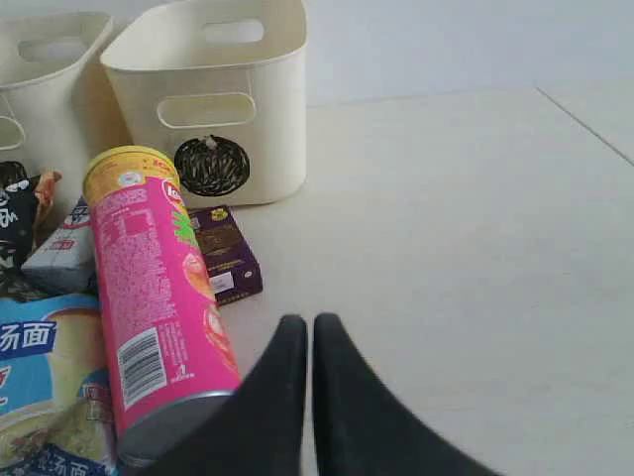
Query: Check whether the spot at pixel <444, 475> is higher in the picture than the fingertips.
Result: No.
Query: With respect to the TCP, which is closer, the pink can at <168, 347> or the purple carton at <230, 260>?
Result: The pink can is the closer one.
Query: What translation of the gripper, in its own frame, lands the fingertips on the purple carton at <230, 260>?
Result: Move 6.1 cm to the left, 8.8 cm down and 23.5 cm forward.
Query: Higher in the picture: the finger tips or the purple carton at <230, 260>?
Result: The purple carton at <230, 260> is higher in the picture.
